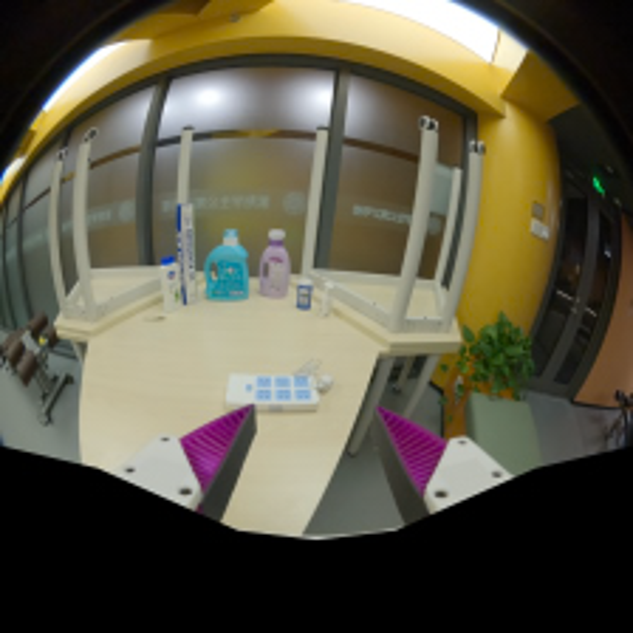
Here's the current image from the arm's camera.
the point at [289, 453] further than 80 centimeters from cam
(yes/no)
no
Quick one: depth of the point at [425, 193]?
60.8 centimeters
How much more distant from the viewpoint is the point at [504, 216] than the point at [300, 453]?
71.8 centimeters
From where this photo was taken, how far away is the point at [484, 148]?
54.2 centimeters
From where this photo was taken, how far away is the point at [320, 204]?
114.2 centimeters
